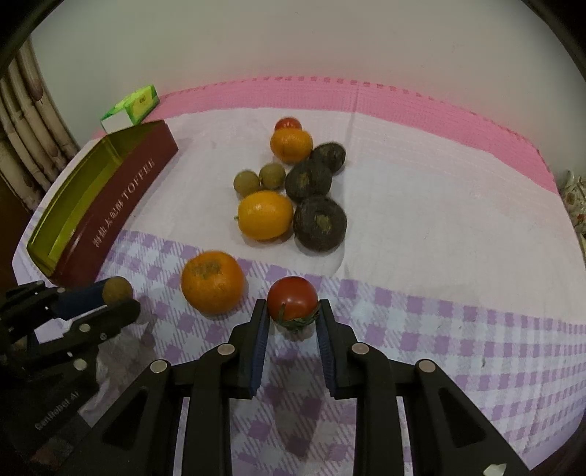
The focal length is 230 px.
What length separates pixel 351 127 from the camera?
0.248 m

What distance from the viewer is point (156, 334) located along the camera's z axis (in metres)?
0.139

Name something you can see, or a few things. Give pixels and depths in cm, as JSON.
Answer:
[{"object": "tomato", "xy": [292, 298], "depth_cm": 10.9}]

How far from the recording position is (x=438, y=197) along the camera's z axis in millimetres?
183

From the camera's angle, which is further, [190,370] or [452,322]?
[452,322]

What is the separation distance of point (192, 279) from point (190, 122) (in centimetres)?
30.7

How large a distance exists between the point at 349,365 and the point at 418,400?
3.0cm

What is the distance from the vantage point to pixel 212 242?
17.6 centimetres

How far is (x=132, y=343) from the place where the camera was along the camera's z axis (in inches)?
5.27

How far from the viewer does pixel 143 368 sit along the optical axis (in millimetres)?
124

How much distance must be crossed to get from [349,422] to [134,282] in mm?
196

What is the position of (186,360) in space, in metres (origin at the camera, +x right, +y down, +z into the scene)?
(-0.072, 0.077, 0.129)

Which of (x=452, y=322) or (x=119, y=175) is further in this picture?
(x=119, y=175)

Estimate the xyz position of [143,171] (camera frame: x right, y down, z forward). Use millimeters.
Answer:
(-173, -90, 210)

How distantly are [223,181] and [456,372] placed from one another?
260 millimetres

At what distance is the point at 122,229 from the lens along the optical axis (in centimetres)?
19.7

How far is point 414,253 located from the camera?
15.6cm

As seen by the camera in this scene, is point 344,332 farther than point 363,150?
No
